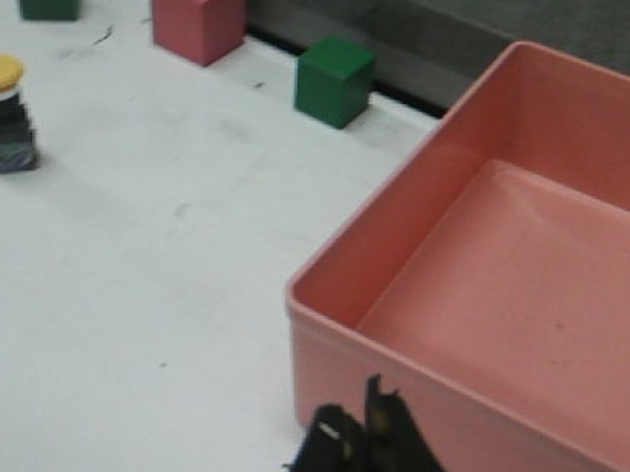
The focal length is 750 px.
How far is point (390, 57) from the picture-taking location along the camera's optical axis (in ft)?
2.129

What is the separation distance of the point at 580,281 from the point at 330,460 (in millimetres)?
463

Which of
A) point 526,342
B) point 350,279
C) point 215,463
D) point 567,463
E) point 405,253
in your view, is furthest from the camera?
point 405,253

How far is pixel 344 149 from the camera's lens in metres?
0.613

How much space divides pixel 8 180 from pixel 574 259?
0.407 m

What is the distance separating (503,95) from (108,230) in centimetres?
30.1

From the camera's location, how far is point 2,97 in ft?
1.705

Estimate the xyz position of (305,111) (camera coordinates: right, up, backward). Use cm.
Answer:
(-0.8, 10.5, -64.0)

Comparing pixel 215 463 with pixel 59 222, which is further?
pixel 59 222

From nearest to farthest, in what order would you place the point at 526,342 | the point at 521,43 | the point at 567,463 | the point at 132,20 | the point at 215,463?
the point at 567,463, the point at 215,463, the point at 526,342, the point at 521,43, the point at 132,20

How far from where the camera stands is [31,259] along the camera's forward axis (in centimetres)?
49.8

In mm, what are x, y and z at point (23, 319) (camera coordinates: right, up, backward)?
(-174, -50, -461)

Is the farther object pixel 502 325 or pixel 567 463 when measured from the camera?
pixel 502 325

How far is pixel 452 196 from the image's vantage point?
22.06 inches

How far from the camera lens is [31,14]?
71.1cm

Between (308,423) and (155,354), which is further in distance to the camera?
(155,354)

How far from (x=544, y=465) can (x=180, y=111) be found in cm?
42.8

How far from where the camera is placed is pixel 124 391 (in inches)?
16.88

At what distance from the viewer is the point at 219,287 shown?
1.617 ft

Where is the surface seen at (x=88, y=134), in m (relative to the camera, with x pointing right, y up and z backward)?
(-0.176, 0.079, -0.601)

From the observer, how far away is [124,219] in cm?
53.2

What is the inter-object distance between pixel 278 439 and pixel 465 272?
0.597 feet

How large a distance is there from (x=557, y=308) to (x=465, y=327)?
69mm
